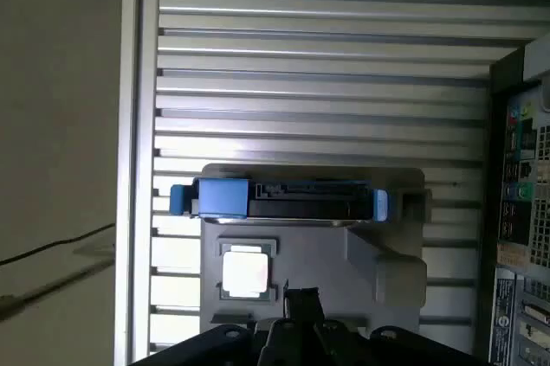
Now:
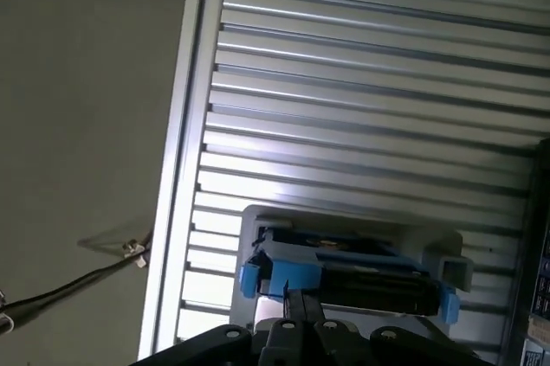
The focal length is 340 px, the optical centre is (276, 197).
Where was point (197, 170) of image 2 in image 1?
[153, 136]
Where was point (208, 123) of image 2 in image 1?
[159, 88]
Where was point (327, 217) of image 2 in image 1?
[289, 169]
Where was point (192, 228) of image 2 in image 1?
[156, 195]
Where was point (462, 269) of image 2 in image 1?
[422, 201]
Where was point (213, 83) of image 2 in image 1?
[160, 48]
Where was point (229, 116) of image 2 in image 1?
[179, 79]
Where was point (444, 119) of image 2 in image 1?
[394, 59]
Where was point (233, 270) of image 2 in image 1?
[201, 232]
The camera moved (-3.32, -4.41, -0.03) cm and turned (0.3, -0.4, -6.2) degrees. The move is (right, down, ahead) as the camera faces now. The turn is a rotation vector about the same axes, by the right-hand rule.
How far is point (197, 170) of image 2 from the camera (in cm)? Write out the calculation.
Same point in image 1: (153, 136)
Lens distortion: small
Corrected for the turn = (153, 136) rotated by (-0.3, 0.4, 6.2) degrees = (163, 125)
Disparity in y = 125 − 170 = -45 px
Pixels from centre = 125 − 197 = -72 px
Depth = (focal length × move down − pixels from centre × move ahead) ÷ disparity = (340 × (-4.41) − (-72) × (-0.03)) ÷ (-45) = (-1499.4 − 2.16) ÷ (-45) = -1501.56 ÷ (-45) = 33.4 cm
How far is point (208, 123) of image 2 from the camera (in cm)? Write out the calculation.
Same point in image 1: (159, 88)
Lens distortion: small
Corrected for the turn = (159, 88) rotated by (-0.3, 0.4, 6.2) degrees = (174, 78)
Disparity in y = 78 − 123 = -45 px
Pixels from centre = 78 − 197 = -119 px
Depth = (focal length × move down − pixels from centre × move ahead) ÷ disparity = (340 × (-4.41) − (-119) × (-0.03)) ÷ (-45) = (-1499.4 − 3.57) ÷ (-45) = -1502.97 ÷ (-45) = 33.4 cm
